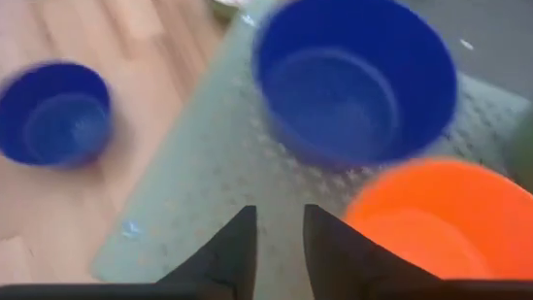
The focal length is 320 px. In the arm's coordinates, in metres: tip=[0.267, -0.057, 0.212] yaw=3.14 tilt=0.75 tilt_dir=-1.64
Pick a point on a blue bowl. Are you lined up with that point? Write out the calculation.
Blue bowl: pixel (354, 69)
Spot straight below the gripper: (247, 266)
Offset right in the image ~ 0.070 m
Offset up in the image ~ 0.126 m
Image right, in the arm's axes = (cos(yaw), sin(yaw)) = (cos(3.14), sin(3.14)) = (-1.000, 0.002)
Image up, in the arm's axes = (-sin(yaw), cos(yaw)) = (-0.002, -1.000)
Move = offset right * image right + offset up * image up = 0.070 * (-1.000, 0.002) + 0.126 * (-0.002, -1.000) = (-0.070, -0.126) m
Target = tip + move = (0.267, -0.057) + (-0.070, -0.126) = (0.197, -0.183) m
Length of the move = sqrt((-0.070)**2 + (-0.126)**2) = 0.144 m
Lined up (within 0.02 m)? 0.144 >= 0.02, so no
